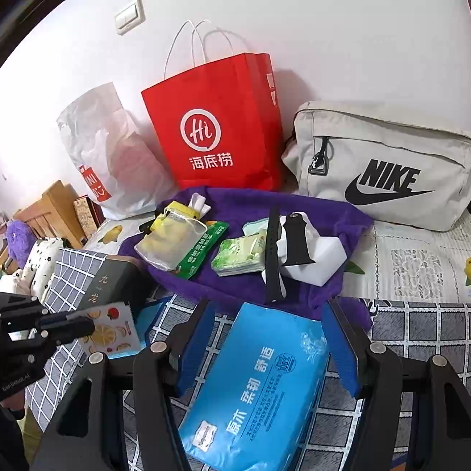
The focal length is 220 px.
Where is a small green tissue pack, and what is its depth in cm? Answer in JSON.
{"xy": [237, 255], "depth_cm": 27.8}
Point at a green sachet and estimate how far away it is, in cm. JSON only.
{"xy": [200, 253], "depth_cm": 33.1}
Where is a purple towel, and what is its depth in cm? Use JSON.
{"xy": [321, 290], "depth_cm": 23.0}
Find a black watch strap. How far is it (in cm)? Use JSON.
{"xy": [295, 238], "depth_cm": 24.0}
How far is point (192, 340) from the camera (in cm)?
8.2
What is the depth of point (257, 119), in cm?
31.4
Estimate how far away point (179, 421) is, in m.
0.170
